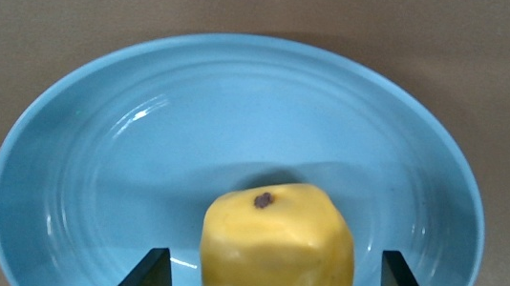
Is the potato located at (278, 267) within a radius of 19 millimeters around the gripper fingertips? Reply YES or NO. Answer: NO.
